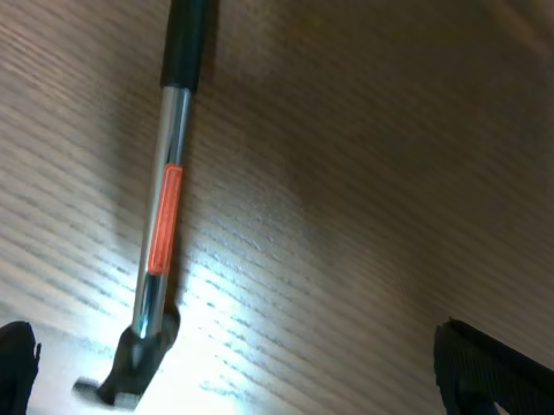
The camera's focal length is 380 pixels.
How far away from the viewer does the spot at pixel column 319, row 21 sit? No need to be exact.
5 inches
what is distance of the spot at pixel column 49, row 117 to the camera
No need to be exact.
5 inches
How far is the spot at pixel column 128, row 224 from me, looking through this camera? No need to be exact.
6 inches
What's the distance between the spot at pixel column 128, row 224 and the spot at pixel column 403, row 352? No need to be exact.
5 inches
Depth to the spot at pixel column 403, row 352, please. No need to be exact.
7 inches
